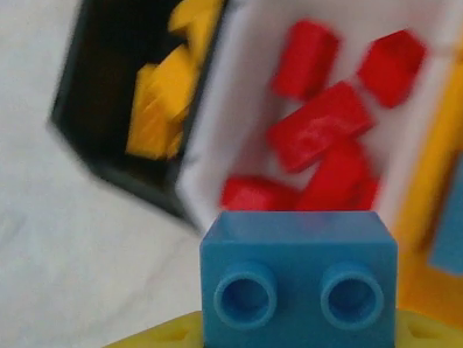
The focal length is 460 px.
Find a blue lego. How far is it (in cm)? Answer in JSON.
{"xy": [297, 284], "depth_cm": 7.1}
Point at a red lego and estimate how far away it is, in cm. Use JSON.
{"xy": [391, 67], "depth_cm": 26.3}
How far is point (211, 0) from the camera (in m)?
0.305
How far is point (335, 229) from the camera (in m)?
0.079
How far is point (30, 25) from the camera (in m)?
0.445
